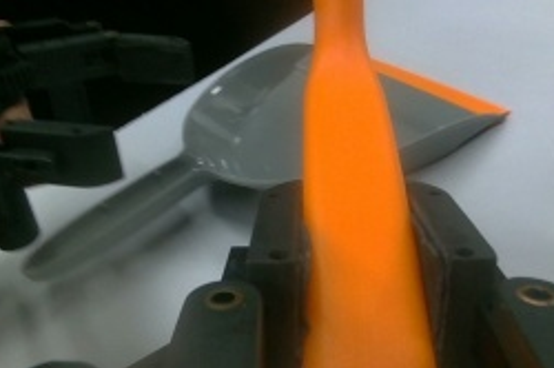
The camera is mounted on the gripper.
- object length the handle seen at 116,218: 10.0 cm
